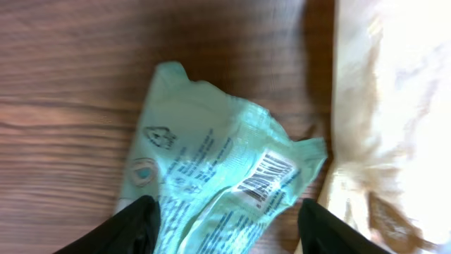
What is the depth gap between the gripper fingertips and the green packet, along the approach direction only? about 10 millimeters
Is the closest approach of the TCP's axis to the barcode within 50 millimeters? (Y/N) Y
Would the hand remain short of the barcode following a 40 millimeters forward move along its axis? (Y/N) N
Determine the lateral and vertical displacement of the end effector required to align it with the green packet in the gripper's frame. left 3 millimeters / up 16 millimeters
